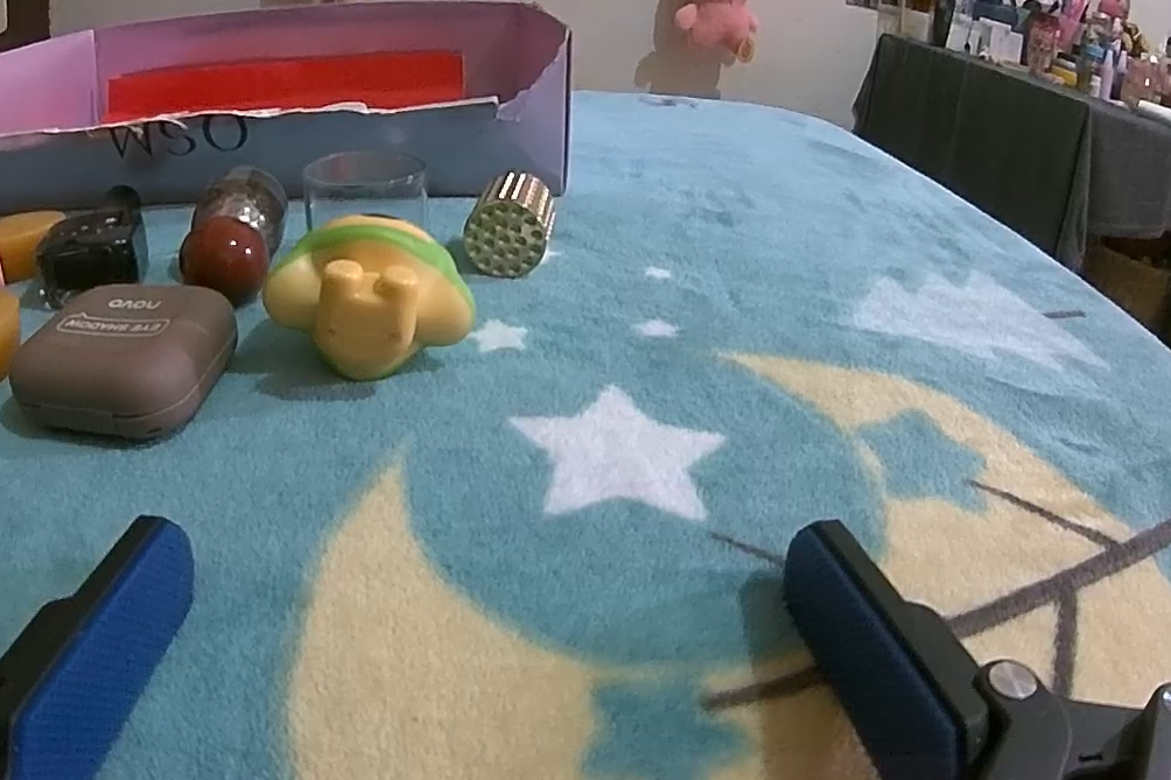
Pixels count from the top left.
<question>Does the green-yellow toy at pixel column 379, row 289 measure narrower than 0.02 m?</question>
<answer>No.</answer>
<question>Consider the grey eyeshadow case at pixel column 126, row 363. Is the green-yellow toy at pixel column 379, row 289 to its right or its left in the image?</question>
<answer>Right.</answer>
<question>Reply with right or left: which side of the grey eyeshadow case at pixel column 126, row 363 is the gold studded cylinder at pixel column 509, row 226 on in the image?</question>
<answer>Right.</answer>
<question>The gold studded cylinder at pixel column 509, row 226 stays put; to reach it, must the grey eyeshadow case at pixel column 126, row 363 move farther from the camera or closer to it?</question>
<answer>Farther.</answer>
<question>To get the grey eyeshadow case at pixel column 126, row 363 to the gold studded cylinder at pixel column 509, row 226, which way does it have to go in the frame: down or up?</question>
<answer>Up.</answer>
